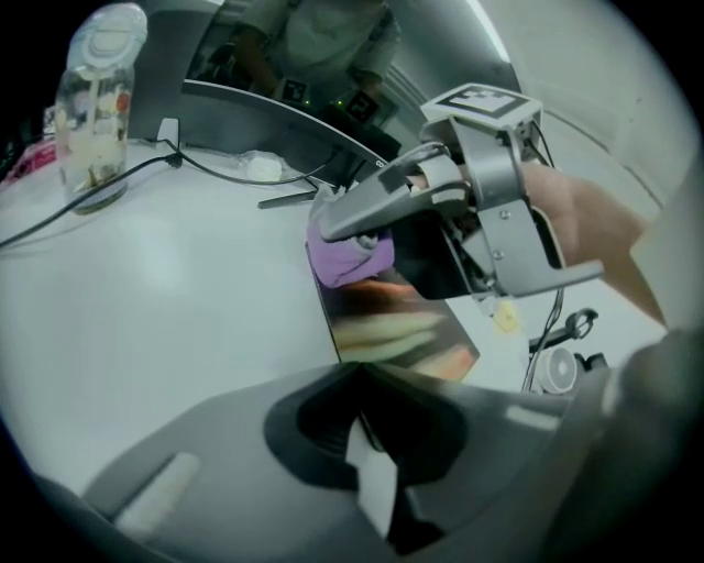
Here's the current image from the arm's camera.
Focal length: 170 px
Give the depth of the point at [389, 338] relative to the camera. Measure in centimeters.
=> 15.3 cm, roughly.
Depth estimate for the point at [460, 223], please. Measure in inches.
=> The camera is 4.7 in from the point at [460, 223].
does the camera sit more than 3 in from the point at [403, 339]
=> Yes
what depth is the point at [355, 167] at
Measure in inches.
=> 12.2 in or so.
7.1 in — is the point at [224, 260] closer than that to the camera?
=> Yes
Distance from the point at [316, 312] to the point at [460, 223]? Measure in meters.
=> I get 0.138 m.
